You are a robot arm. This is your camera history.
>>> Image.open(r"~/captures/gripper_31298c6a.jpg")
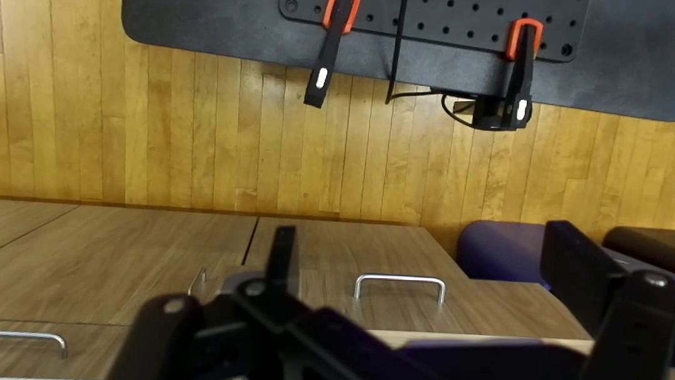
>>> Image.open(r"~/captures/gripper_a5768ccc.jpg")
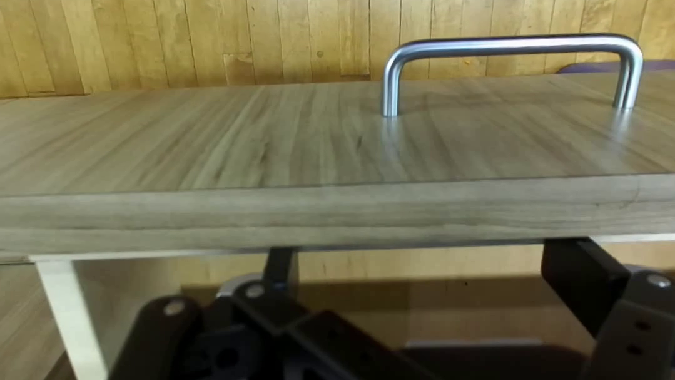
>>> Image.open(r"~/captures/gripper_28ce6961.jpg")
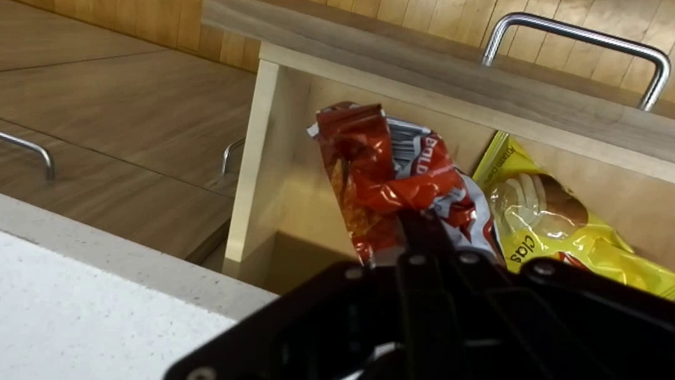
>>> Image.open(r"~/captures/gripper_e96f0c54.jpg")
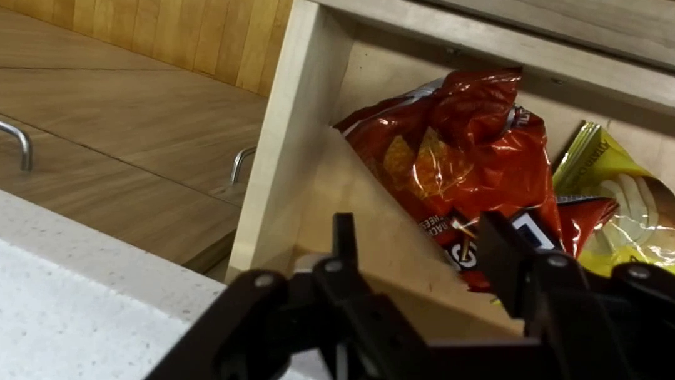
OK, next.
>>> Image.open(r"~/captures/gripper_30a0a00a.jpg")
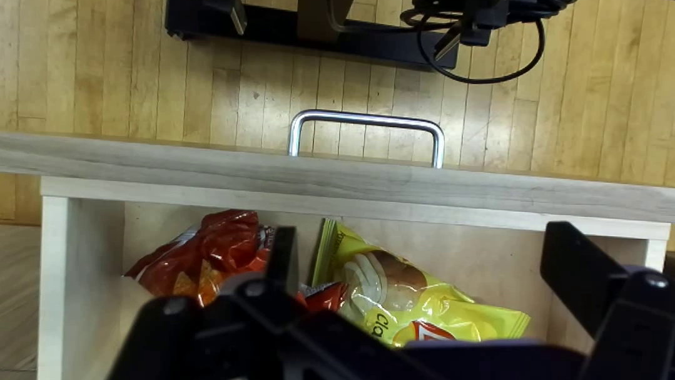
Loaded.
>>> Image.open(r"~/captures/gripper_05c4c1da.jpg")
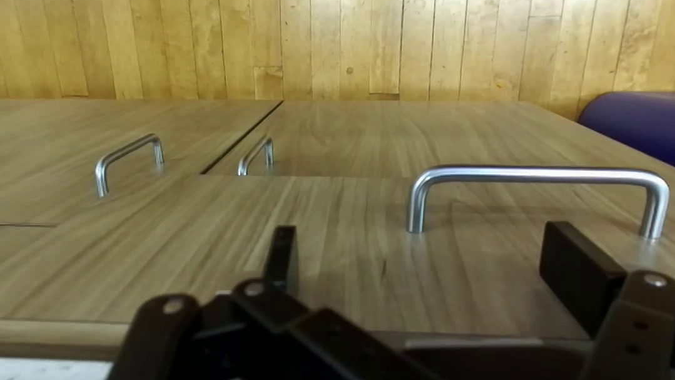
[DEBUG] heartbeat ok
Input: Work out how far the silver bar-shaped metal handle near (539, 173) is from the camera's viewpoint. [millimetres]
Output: 197
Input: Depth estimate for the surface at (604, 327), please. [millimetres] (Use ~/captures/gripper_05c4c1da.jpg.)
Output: 93
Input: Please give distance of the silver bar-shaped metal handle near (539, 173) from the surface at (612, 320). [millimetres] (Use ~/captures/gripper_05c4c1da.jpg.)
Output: 111
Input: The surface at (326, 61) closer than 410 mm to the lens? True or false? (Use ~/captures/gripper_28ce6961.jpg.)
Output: true
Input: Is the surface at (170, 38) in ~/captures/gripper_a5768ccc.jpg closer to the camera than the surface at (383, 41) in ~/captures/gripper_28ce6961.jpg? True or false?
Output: false
